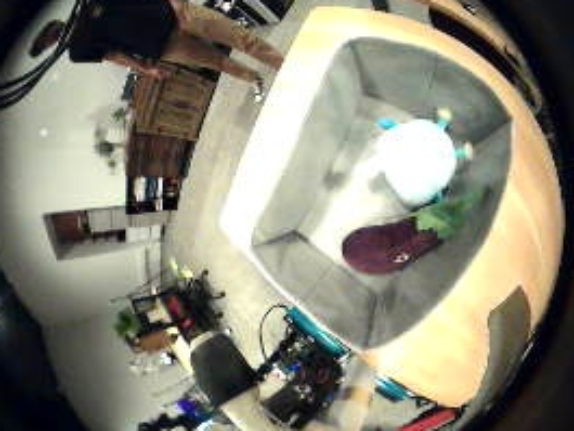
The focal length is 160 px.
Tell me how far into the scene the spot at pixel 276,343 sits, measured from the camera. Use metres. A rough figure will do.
1.5
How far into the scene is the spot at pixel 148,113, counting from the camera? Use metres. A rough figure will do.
1.1
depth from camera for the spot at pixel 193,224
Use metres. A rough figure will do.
2.0
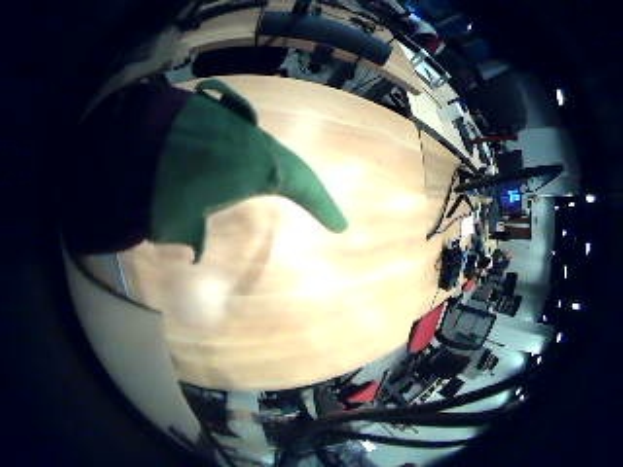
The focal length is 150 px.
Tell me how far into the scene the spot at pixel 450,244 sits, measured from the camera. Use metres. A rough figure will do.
0.5
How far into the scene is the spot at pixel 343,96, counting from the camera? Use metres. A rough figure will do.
0.3
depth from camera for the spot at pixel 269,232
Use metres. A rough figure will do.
0.2
